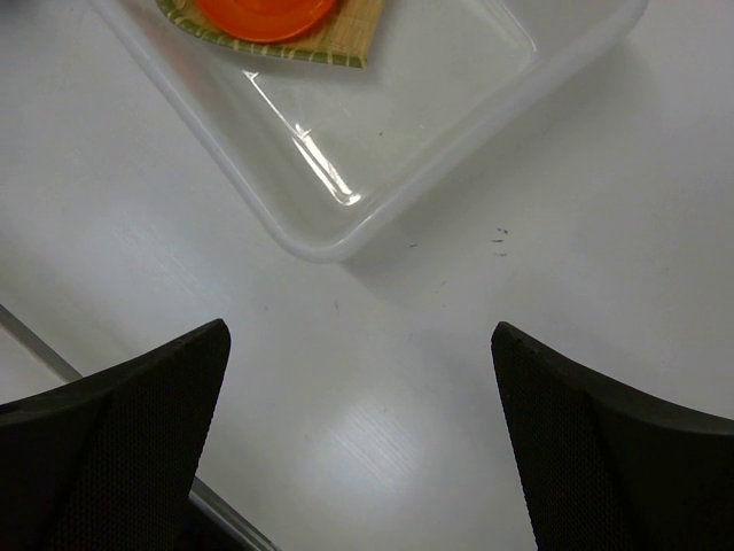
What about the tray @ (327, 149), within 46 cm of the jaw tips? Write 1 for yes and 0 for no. 1
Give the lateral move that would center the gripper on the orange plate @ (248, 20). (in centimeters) 11.1 left
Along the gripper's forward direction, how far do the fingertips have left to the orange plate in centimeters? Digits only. 34.4
